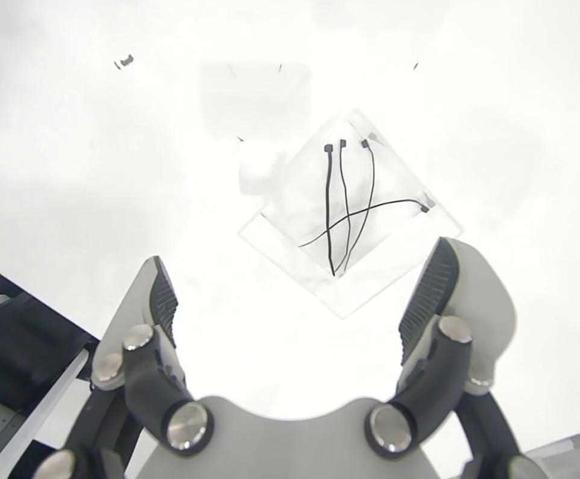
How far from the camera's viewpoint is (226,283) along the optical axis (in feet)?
0.74

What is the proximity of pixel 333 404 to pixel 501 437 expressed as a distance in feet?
0.82

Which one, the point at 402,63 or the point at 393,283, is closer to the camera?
the point at 402,63

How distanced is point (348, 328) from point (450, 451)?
21.8 cm

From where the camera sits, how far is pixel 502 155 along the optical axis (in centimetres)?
16.7

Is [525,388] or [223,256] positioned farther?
[525,388]

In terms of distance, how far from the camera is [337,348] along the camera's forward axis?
250mm

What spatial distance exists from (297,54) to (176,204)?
127mm

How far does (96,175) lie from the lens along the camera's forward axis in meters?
0.19

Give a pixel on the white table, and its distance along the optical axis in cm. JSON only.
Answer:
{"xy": [35, 133], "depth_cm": 18.0}

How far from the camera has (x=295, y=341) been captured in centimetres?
24.9

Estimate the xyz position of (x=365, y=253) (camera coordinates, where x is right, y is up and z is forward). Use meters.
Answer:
(0.058, -0.011, 0.205)

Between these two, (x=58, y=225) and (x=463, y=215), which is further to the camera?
(x=58, y=225)

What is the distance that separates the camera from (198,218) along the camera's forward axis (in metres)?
0.20

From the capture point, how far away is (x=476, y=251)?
9.3cm

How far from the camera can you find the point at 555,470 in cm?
147.6

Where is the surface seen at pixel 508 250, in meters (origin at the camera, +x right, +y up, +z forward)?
(0.161, -0.008, 0.196)

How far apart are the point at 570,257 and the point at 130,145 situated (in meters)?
0.32

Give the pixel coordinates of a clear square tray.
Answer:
(276, 244)
